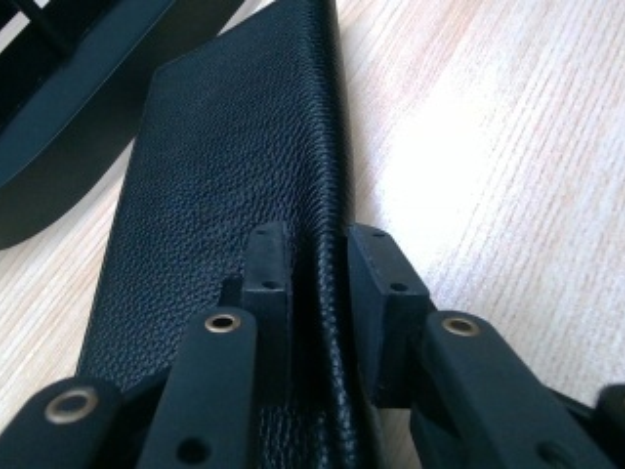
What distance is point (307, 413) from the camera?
0.272 ft

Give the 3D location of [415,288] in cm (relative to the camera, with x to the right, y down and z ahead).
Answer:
(1.8, 0.9, 7.6)

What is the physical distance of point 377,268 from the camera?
0.082 m

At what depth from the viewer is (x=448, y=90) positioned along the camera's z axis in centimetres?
15.2

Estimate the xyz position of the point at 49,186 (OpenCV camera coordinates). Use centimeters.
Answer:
(-12.6, -2.3, 19.2)

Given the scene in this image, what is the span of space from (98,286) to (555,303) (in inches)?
5.31

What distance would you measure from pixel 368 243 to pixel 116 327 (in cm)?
7.8

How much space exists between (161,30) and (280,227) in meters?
0.165

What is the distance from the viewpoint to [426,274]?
0.121 metres

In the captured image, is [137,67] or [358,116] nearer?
[358,116]

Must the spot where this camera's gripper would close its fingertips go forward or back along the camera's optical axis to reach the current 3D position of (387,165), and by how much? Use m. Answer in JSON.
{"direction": "forward", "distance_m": 0.032}

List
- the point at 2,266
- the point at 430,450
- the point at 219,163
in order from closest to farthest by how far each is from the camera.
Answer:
the point at 430,450, the point at 219,163, the point at 2,266

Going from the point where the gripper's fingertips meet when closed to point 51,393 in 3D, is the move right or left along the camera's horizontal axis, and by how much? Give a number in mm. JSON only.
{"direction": "left", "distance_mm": 35}

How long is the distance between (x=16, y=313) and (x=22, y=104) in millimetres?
190

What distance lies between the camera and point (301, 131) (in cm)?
13.3

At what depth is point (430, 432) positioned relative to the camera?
0.071 m

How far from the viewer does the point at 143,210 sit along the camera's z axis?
15.3 cm

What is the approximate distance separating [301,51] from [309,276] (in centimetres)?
10.5

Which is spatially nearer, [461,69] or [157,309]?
[157,309]

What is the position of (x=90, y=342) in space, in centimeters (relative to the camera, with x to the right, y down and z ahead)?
(-6.6, 3.2, 12.0)

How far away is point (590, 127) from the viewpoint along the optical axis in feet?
0.414

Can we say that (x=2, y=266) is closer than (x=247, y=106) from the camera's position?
No

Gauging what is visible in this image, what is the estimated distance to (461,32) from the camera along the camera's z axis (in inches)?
6.45

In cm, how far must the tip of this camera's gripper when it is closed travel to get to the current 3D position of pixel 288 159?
3.4

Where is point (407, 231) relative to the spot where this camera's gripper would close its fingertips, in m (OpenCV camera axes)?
(0.029, -0.008, 0.016)

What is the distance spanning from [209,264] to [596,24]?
0.144m

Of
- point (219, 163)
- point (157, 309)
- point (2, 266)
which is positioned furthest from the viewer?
point (2, 266)
